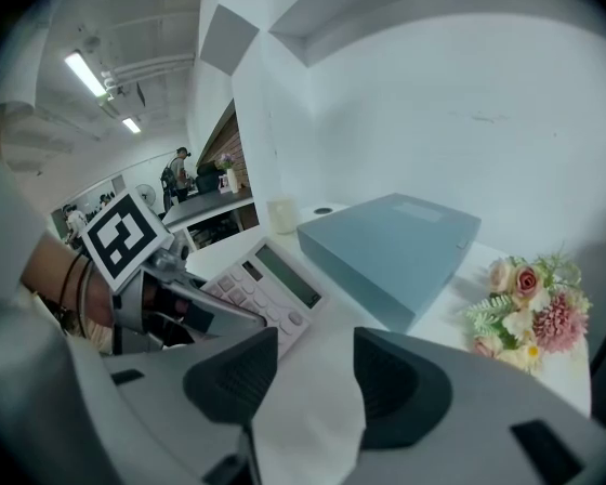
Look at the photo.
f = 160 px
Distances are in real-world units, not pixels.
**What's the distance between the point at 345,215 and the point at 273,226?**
21.6 cm

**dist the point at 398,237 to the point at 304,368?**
22.0 cm

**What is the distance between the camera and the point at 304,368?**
14.9 cm

